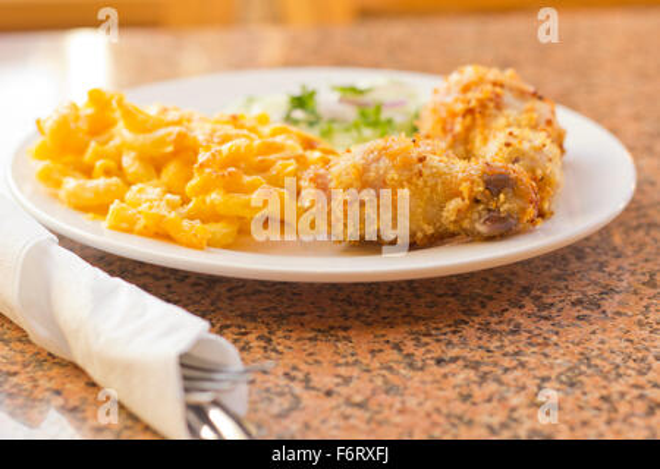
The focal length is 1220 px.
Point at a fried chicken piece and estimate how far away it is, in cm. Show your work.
Pixel: (437, 186)
Edge pixels: (317, 169), (534, 213)
Apparent size = √((534 - 317)² + (213 - 169)²) = 221 px
Physical size ≈ 9.1 cm
Distance = focal length · physical size / apparent size = 1220 · 9.1 / 221 = 50.2 cm
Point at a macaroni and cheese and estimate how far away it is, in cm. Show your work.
Pixel: (169, 166)
Edge pixels: (34, 157), (324, 163)
Apparent size = √((324 - 34)² + (163 - 157)²) = 290 px
Physical size ≈ 12.8 cm
Distance = focal length · physical size / apparent size = 1220 · 12.8 / 290 = 53.8 cm
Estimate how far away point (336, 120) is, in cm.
69.8
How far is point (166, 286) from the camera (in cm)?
50.5
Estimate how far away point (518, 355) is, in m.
0.46
